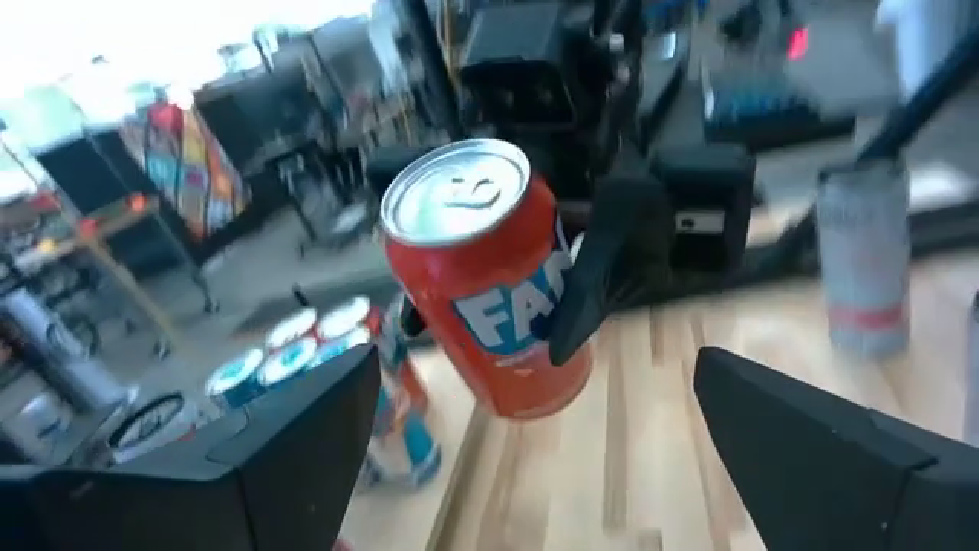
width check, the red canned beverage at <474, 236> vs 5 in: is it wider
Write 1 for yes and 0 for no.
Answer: 0
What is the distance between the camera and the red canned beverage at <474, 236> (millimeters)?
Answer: 155
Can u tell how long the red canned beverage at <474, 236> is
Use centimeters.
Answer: 12
